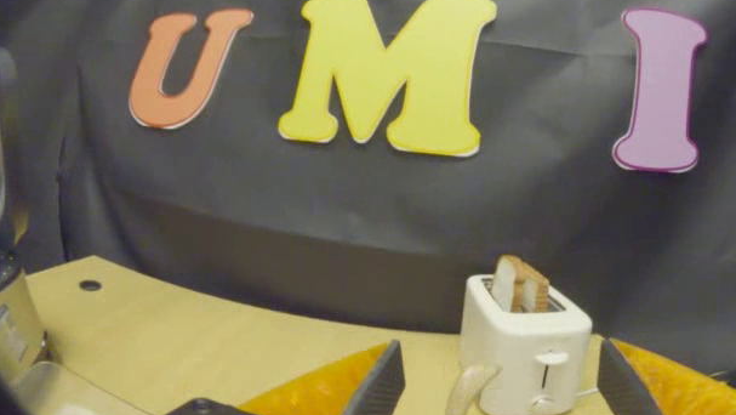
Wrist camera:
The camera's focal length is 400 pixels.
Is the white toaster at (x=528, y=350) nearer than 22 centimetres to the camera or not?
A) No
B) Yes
A
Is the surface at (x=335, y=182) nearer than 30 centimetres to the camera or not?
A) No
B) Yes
A
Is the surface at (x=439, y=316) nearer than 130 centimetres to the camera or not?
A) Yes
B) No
A
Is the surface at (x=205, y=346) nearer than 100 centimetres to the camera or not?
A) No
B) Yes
B
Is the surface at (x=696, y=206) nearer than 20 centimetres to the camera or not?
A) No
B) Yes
A
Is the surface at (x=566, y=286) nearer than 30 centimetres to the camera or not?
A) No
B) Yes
A
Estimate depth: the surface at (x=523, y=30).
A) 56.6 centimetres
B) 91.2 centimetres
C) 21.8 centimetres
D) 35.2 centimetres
A
